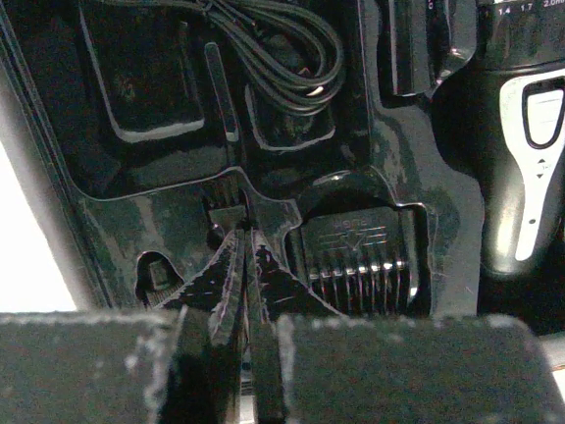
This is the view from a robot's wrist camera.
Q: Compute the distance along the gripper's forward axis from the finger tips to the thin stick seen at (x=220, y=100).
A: About 3.6 cm.
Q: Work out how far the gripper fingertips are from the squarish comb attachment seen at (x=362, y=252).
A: About 4.7 cm.
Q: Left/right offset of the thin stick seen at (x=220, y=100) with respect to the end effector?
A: Left 0.9 cm.
